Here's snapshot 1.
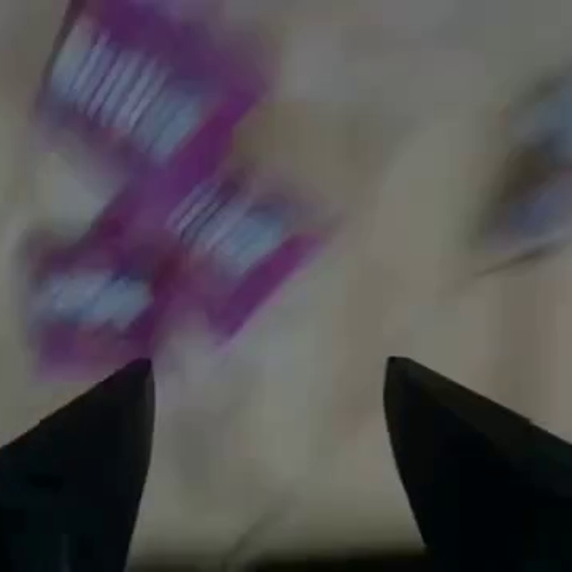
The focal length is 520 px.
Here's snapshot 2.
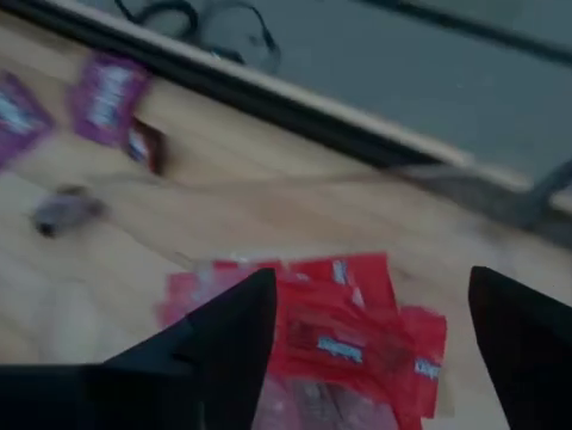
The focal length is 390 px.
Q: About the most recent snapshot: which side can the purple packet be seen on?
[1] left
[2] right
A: 1
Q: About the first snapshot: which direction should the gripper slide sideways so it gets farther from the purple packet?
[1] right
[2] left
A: 1
